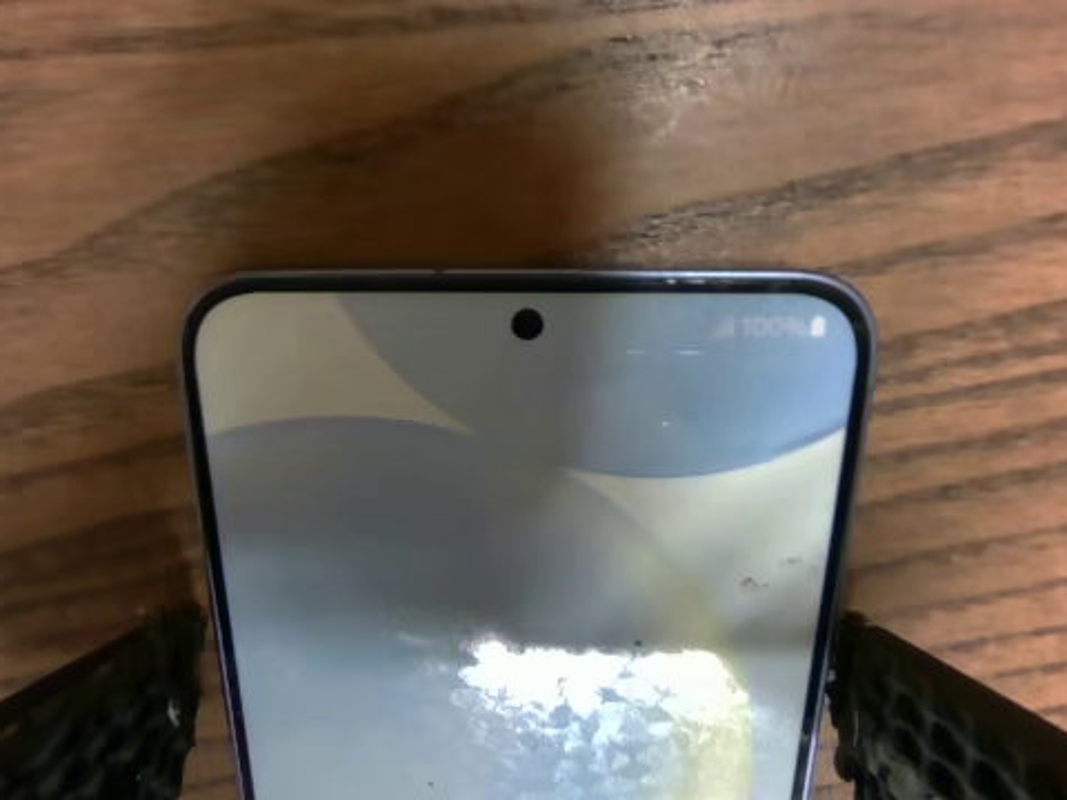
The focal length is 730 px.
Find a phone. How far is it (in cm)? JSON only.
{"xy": [527, 456], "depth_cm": 8.8}
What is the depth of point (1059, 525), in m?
0.094
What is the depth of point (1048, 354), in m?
0.087
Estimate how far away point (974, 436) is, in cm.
9.0
